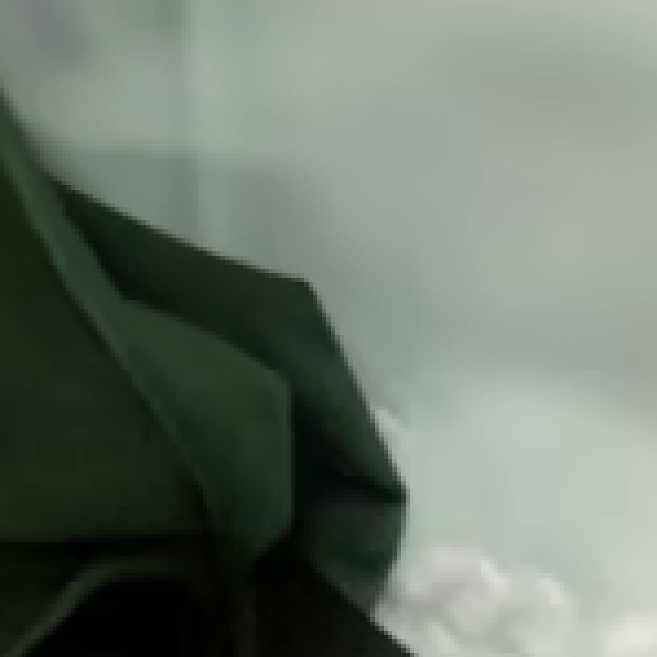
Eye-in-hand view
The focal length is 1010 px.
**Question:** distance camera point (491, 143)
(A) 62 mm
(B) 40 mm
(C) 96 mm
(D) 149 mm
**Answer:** (D)

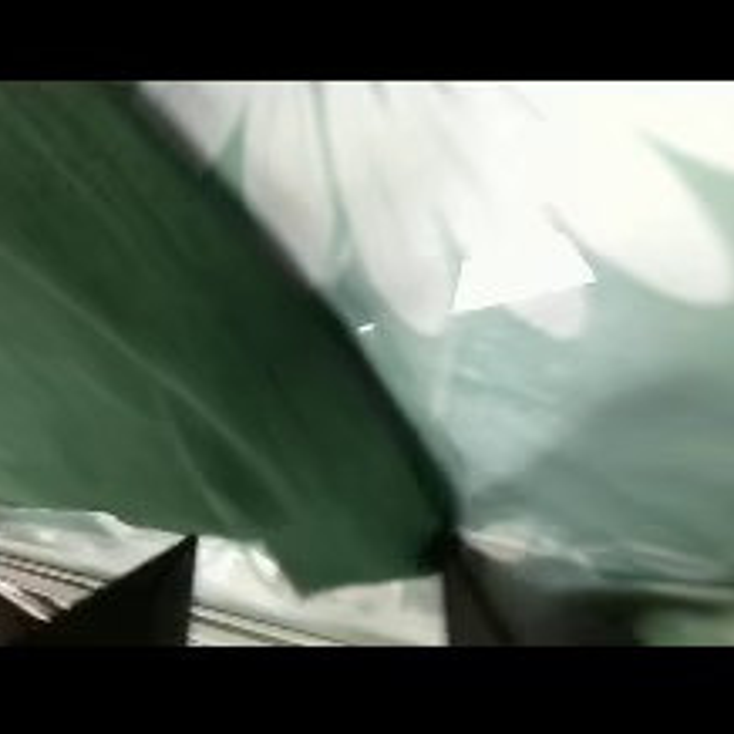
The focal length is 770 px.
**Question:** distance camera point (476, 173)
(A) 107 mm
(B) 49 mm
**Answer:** (A)

